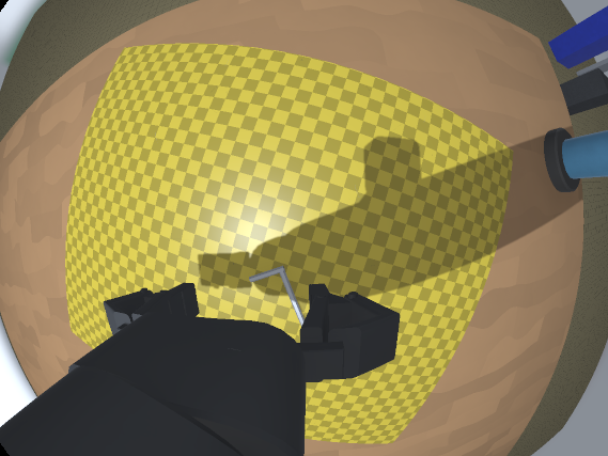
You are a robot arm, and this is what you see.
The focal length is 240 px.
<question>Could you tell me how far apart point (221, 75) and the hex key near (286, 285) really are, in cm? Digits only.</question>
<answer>20.0</answer>
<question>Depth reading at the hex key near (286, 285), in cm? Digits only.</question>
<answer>18.7</answer>
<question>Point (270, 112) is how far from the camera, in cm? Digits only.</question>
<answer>18.1</answer>
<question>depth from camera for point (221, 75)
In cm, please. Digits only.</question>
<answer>17.8</answer>
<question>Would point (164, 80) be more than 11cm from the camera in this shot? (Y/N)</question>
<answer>Y.</answer>
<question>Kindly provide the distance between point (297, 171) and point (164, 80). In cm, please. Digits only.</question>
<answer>17.5</answer>
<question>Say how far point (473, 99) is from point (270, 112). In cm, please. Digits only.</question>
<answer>21.3</answer>
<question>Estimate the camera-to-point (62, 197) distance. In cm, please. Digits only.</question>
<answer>19.1</answer>
